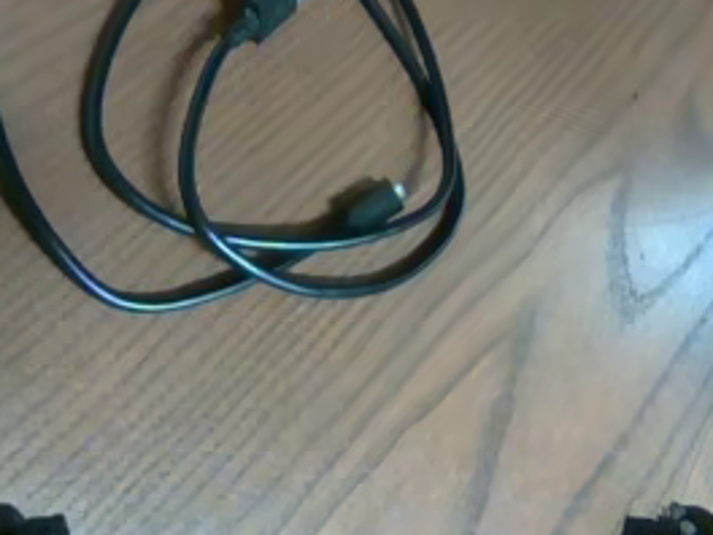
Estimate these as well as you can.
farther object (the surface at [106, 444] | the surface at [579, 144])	The surface at [579, 144].
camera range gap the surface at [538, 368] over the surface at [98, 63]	7.7 cm.
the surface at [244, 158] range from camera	25.2 cm.
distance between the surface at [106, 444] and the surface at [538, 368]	15.5 cm.
